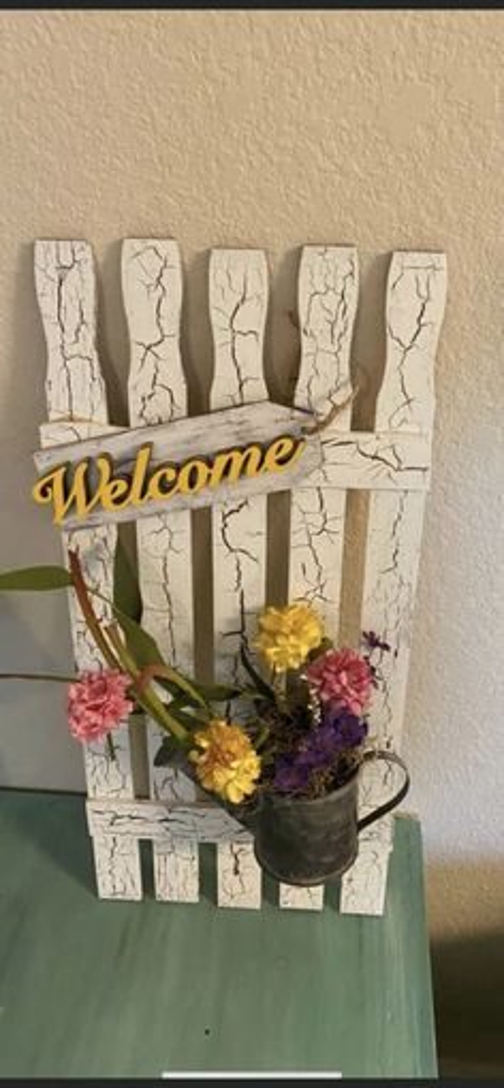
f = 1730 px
1. Let me know the depth of the white fence slat @ (161, 528).
0.956 metres
2. how long is the welcome sign @ (178, 464)
0.156 metres
3. The word "welcome" @ (159, 478) and the white fence slat @ (161, 528): which is the larger item?
The white fence slat
4. Hey, how wide's the white fence slat @ (161, 528)?
0.024 metres
